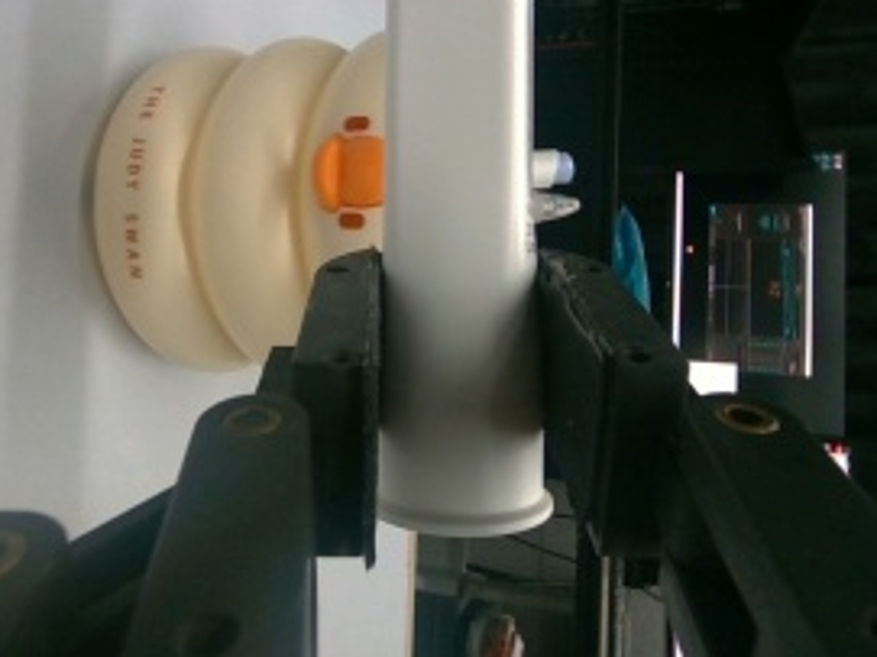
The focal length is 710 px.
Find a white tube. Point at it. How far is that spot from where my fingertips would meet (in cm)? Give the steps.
Where the fingertips would meet: at (452, 308), depth: about 11.2 cm
White tube: at (461, 480), depth: about 8.6 cm
Ahead = object depth - fingertip depth = 8.6 - 11.2 = -2.6 cm
Right of the fingertips: about -0.1 cm
Down from the fingertips: about 2.0 cm
Distance = sqrt(ahead^2 + right^2 + down^2) = sqrt((-2.6)^2 + (-0.1)^2 + 2.0^2) = 3.3 cm
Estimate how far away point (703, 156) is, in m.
1.691
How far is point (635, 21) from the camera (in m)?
1.881
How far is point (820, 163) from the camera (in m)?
1.552
